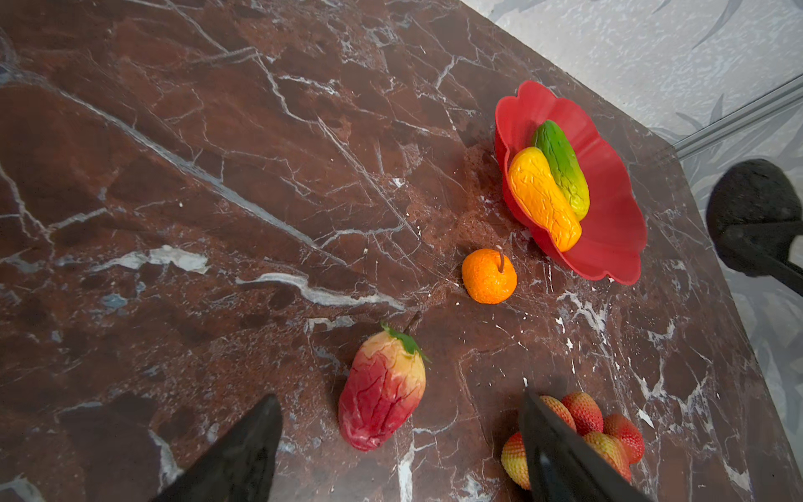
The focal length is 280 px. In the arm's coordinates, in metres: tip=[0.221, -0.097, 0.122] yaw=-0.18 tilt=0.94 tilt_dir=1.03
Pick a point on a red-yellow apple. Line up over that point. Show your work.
Red-yellow apple: pixel (382, 387)
Going straight down, the gripper lands at: (321, 393)
Offset right in the image ≈ 0.027 m
Offset up in the image ≈ 0.005 m
Image right, in the arm's axes = (cos(yaw), sin(yaw)) = (cos(-0.18), sin(-0.18)) = (0.984, -0.179)
Image up, in the arm's axes = (-sin(yaw), cos(yaw)) = (0.179, 0.984)
Move = offset right * image right + offset up * image up = 0.027 * (0.984, -0.179) + 0.005 * (0.179, 0.984) = (0.027, 0.000) m
Goal = tip + move = (0.221, -0.097) + (0.027, 0.000) = (0.248, -0.097) m
Length of the move = sqrt(0.027^2 + 0.000^2) = 0.027 m
Lined up to begin with (within 0.02 m)? 0.027 >= 0.02, so no
